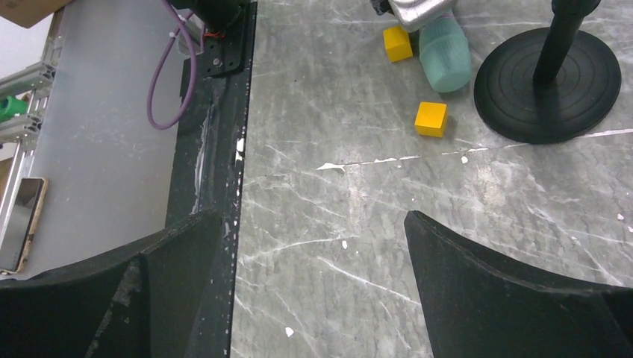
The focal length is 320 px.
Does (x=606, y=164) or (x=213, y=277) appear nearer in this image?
(x=606, y=164)

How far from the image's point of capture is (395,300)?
0.299m

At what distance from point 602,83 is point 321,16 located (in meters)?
0.312

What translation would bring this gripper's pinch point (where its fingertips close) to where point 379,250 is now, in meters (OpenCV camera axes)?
(0.062, 0.052, 0.167)

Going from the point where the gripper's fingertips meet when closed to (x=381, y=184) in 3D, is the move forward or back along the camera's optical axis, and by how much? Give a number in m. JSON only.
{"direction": "forward", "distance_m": 0.183}

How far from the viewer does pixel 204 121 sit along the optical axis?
1.489 feet

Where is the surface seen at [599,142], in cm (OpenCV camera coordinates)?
(23.0, -3.0, 26.7)

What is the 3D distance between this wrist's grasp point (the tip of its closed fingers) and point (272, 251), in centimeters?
22.9

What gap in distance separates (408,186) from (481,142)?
3.11 inches

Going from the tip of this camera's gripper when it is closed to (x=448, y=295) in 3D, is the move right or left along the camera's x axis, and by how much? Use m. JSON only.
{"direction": "right", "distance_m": 0.045}

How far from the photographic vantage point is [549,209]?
0.881 feet

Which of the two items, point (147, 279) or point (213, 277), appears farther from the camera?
point (213, 277)

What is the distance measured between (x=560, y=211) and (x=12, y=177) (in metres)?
0.892

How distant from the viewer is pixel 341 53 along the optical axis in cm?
39.5

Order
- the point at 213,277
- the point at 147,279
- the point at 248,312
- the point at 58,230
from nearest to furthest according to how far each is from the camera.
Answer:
1. the point at 147,279
2. the point at 248,312
3. the point at 213,277
4. the point at 58,230

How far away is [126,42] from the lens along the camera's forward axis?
1.950ft

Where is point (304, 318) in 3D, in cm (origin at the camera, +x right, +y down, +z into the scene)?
(-1.9, 14.3, 32.9)

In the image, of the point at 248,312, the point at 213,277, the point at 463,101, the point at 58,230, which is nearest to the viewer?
the point at 463,101

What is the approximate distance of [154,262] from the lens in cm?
9.5

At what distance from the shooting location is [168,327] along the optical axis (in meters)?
0.104

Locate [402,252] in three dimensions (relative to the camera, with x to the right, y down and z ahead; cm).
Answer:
(7.6, 7.1, 30.7)

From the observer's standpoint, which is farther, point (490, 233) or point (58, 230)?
point (58, 230)

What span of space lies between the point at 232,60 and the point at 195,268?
1.294 feet

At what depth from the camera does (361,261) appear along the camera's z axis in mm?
320

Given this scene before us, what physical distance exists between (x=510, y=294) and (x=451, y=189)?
251 mm

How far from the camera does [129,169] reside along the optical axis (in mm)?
495

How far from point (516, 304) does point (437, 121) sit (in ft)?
0.843
